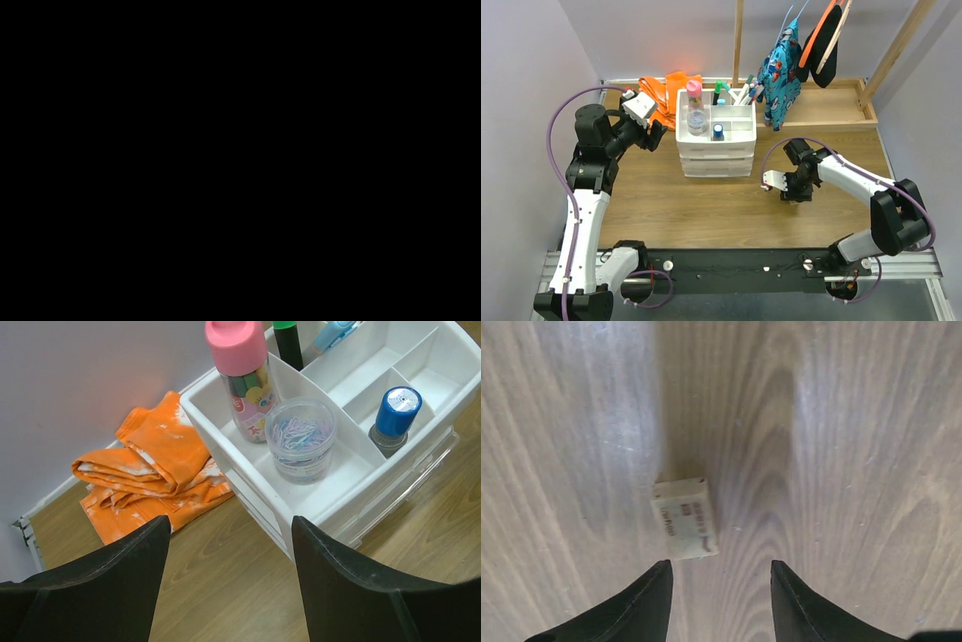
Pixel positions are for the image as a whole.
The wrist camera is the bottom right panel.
With respect to the gripper, is the tan eraser at pixel column 684, row 518 located on the left or on the right?
left
What advance is still needed to bring the fingertips level with the tan eraser at pixel column 684, row 518? [m] Number only.
0.013
